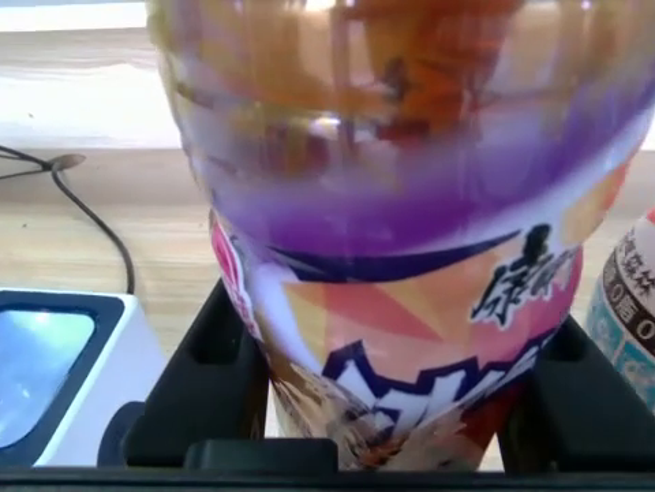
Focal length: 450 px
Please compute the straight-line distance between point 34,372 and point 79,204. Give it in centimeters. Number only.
27.5
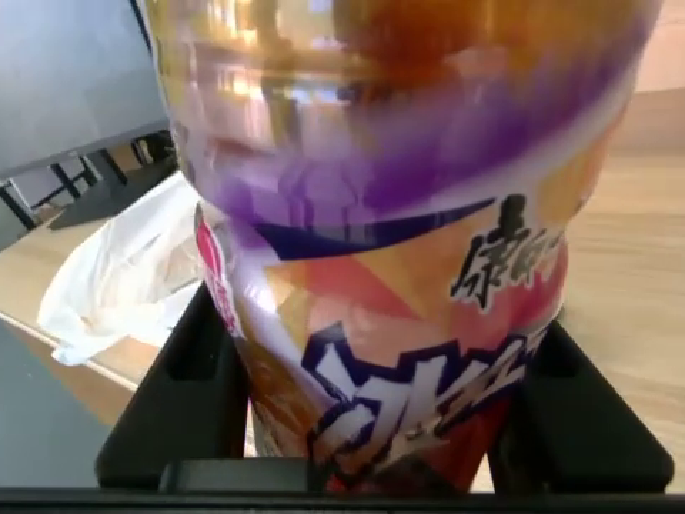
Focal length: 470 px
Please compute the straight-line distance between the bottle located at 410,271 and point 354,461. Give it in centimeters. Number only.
3.8
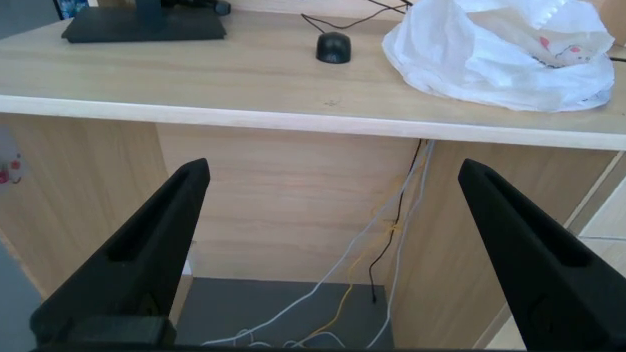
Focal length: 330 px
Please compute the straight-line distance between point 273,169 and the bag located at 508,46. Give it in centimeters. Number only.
68.3
